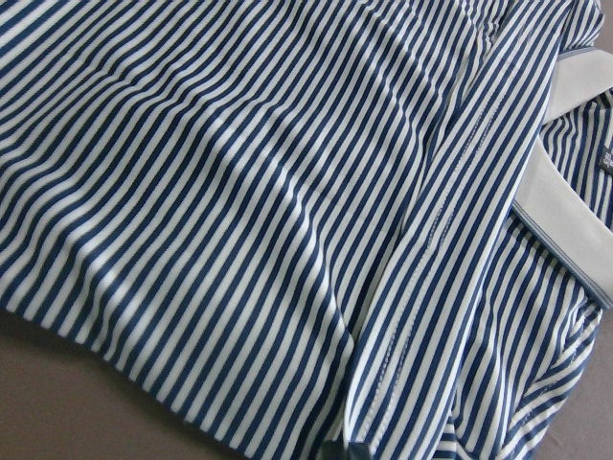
Estimate the distance from the camera to pixel (218, 375). A rough figure will do.
Approx. 172 millimetres.
How far would I have to move to get from pixel (287, 150) to pixel (218, 375) in a straight line? A rough figure will do.
Approx. 107 millimetres.
So how far away from us is pixel (31, 342) in this picture? A rough figure will do.
Approx. 168 millimetres.
closest to cam between pixel (551, 223) and pixel (82, 191)?
Pixel (82, 191).
Estimate the distance from the camera to pixel (287, 150). A rough figure will do.
Approx. 215 millimetres.
depth from camera for pixel (23, 341)
A rough figure will do.
Approx. 167 millimetres.
Pixel (165, 286) — depth? A rough figure will do.
Approx. 175 millimetres.
